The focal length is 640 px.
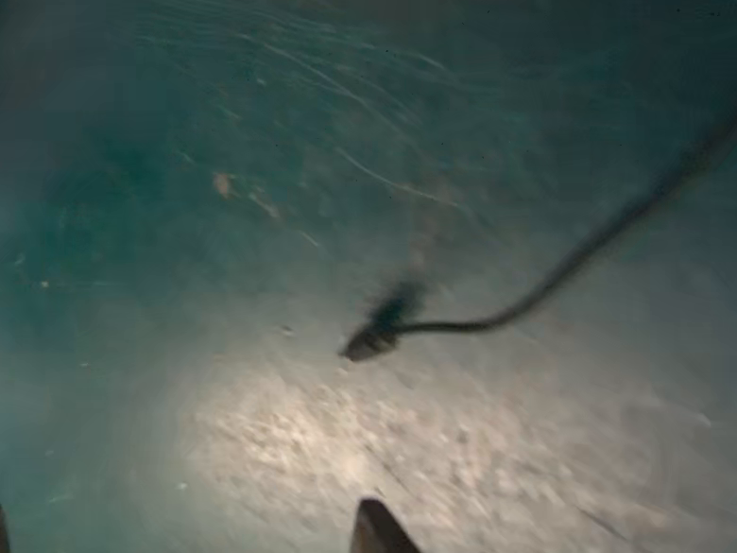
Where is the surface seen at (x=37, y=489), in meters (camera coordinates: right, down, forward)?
(-0.148, 0.092, 0.271)

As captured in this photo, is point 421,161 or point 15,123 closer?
point 421,161

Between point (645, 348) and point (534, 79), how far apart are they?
0.07m

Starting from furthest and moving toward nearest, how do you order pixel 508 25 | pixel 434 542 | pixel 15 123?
pixel 15 123 > pixel 434 542 > pixel 508 25

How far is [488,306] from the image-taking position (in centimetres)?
19.4

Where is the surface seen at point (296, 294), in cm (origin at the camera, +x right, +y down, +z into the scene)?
(-2.4, 0.5, 21.1)

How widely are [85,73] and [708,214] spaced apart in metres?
0.19

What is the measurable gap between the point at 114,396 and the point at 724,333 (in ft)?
0.63

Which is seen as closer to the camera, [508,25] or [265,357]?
[508,25]

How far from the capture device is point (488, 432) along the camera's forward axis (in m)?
0.20

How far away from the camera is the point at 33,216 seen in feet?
0.79

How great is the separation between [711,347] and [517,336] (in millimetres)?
40

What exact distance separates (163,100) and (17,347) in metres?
0.13

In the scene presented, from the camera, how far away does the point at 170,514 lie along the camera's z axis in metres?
0.25

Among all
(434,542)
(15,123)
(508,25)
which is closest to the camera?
(508,25)

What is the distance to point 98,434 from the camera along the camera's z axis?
0.25 meters

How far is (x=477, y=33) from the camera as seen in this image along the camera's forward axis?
18.0cm

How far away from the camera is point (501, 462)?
202mm

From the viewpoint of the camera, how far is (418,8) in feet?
0.60

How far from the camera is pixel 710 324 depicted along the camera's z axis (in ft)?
0.59

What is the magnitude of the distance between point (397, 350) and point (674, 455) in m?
0.07

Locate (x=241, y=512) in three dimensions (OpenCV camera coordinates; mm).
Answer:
(-46, 78, 235)

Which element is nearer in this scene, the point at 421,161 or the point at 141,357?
the point at 421,161
